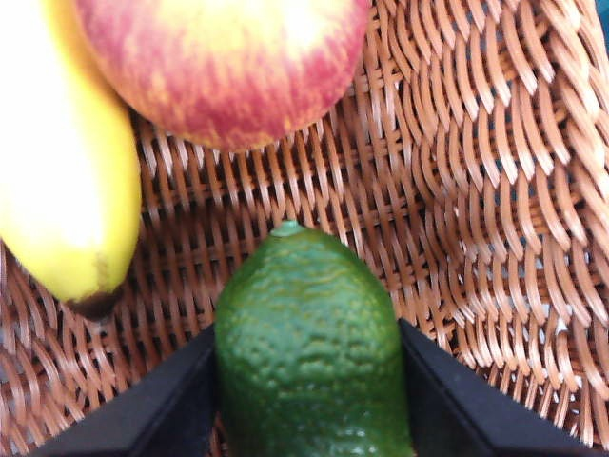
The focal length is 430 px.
1. What's the camera depth reading for the wicker basket located at column 495, row 191?
0.128 metres
2. What's the camera depth reading for the spot at column 549, row 51?
0.109 metres
3. What's the camera depth reading for the red apple located at column 224, row 67?
0.090 metres
4. What's the camera depth reading for the avocado located at column 304, row 351?
0.087 metres
5. What's the camera depth reading for the banana located at column 57, row 171?
0.107 metres
